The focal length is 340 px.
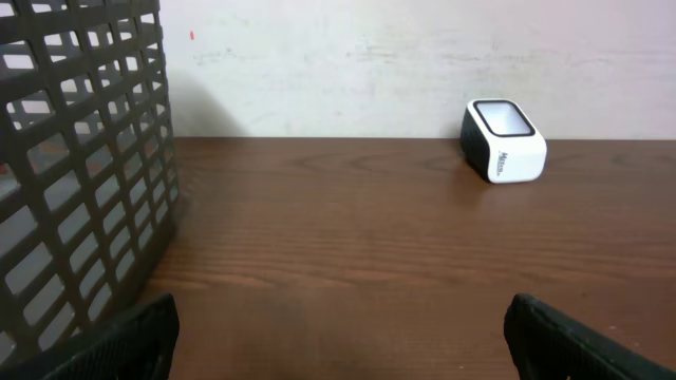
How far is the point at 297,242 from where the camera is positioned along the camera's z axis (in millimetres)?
376

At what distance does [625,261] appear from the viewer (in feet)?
1.18

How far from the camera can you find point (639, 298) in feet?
1.05

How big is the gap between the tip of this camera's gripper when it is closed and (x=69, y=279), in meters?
0.19

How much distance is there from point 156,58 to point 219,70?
276mm

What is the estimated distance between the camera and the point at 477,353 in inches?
10.57

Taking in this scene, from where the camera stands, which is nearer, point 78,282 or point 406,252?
point 78,282

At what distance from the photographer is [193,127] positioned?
607 millimetres

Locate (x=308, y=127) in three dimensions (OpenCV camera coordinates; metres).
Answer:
(-0.057, -0.114, 0.615)

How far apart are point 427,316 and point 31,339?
0.874 ft

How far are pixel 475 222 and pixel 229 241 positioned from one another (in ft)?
0.95

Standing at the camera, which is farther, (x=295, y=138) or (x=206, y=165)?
(x=295, y=138)

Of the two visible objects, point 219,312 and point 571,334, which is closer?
point 571,334

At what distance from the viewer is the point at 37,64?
0.551 ft

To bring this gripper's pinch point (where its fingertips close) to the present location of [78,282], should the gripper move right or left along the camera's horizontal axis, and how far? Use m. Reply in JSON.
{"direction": "left", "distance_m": 0.161}

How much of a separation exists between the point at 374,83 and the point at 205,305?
433mm

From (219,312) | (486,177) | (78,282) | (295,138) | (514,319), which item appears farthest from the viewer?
(295,138)

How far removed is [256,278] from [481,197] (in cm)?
31.0

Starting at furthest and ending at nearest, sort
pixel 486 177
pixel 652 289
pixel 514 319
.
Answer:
pixel 486 177
pixel 652 289
pixel 514 319

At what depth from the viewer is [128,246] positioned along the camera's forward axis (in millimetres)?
277

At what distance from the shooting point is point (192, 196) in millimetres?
448

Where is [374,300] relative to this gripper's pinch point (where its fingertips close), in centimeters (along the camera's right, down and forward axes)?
(3.2, 6.6, 21.6)

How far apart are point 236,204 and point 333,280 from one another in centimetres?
17.8

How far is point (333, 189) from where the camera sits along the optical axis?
18.49 inches

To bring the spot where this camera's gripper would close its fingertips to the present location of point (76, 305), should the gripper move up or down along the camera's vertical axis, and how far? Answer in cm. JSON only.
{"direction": "down", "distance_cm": 3.7}

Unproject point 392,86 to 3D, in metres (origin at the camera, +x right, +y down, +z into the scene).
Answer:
(0.088, -0.178, 0.582)

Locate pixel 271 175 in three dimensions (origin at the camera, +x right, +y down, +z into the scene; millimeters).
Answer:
(-100, -22, 501)
